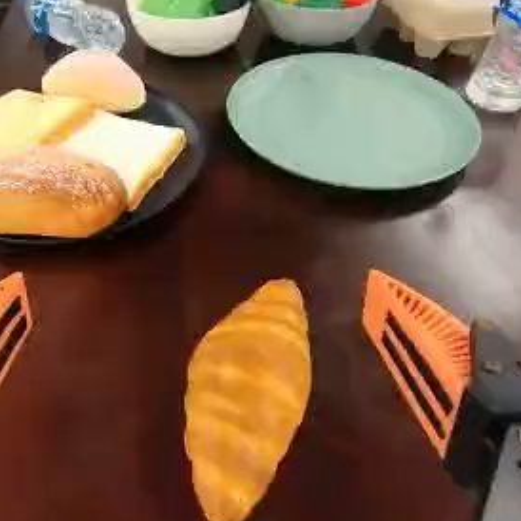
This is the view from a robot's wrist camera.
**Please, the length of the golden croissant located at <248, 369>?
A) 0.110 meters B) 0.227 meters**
A) 0.110 meters

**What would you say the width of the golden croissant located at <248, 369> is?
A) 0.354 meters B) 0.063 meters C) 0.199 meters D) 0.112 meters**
B) 0.063 meters

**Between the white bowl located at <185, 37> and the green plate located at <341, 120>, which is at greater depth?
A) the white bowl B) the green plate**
A) the white bowl

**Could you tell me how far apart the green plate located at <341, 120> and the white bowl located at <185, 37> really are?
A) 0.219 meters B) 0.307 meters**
A) 0.219 meters

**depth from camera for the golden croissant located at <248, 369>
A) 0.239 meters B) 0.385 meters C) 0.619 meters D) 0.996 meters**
A) 0.239 meters

